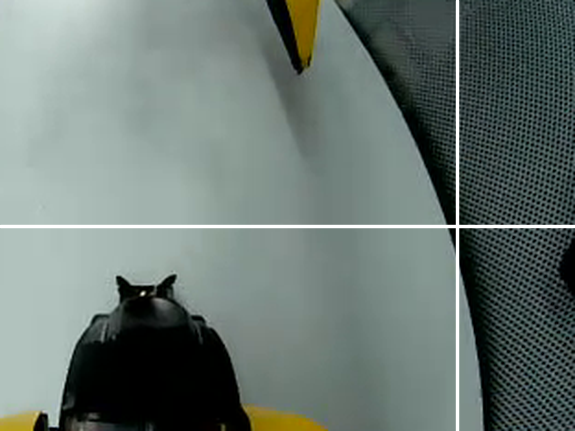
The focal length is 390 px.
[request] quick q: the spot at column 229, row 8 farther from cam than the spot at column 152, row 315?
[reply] yes
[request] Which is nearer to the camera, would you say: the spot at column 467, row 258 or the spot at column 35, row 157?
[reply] The spot at column 35, row 157 is closer.
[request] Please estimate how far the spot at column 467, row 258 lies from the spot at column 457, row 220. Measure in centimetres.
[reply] The distance is about 2.9 cm.
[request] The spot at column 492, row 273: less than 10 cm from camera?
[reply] no
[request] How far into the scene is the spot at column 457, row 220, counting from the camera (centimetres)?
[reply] I'd estimate 27.6 cm.
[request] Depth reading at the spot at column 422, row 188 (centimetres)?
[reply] The camera is 25.4 cm from the spot at column 422, row 188.
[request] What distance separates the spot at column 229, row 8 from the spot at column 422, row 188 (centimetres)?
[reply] Roughly 20.5 cm in a straight line.
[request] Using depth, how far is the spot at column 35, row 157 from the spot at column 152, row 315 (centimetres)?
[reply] roughly 13.7 cm
